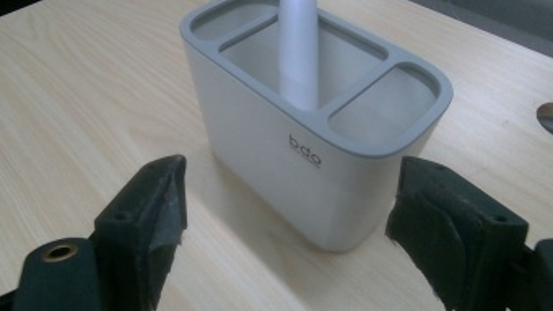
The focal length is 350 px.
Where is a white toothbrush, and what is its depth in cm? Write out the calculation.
Pixel: (298, 33)
Opposite edges: (278, 35), (317, 35)
Size in pixels = 317 - 278 = 39 px
Real size: about 2.2 cm
Depth = focal length * real size / size in pixels = 350 * 2.2 / 39 = 19.7 cm
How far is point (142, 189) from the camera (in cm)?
7.9
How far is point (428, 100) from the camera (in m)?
0.18
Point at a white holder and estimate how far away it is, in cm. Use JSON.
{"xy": [304, 134], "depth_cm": 16.0}
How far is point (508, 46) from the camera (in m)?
0.36
